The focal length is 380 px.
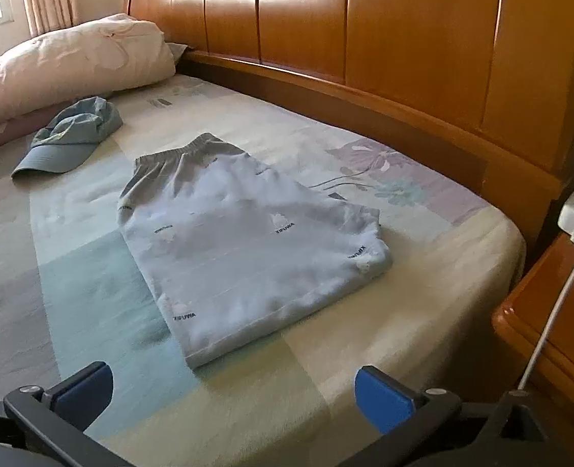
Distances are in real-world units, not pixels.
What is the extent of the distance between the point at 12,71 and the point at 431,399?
102.6 cm

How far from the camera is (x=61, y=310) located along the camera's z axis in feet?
0.99

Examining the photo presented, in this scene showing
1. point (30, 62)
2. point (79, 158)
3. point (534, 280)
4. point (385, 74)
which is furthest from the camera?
point (30, 62)

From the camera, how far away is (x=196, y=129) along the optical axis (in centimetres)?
62.8

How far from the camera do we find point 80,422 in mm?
92

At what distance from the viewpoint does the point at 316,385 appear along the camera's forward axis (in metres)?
0.25

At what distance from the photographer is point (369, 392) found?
0.12 m

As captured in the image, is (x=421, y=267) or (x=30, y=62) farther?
(x=30, y=62)

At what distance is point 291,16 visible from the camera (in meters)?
0.64

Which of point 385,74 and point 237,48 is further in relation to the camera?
point 237,48

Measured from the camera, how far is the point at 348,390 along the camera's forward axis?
249 mm

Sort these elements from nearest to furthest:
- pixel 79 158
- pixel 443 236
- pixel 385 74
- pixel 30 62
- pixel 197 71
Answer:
pixel 443 236 → pixel 385 74 → pixel 79 158 → pixel 30 62 → pixel 197 71

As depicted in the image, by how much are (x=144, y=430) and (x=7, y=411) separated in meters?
0.18

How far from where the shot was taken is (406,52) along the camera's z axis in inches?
18.54

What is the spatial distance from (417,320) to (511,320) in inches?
3.24

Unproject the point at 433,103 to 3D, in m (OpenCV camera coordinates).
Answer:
(0.200, -0.178, 0.464)

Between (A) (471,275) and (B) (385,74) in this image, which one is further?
(B) (385,74)

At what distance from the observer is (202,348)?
0.26m

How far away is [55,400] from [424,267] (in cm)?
32.1

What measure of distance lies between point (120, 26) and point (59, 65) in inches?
8.33

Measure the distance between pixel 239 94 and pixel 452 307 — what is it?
659mm

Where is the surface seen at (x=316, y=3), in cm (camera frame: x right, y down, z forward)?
(6.4, -40.1, 57.4)

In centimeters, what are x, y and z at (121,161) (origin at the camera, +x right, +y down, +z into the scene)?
(-25.9, -12.1, 55.5)
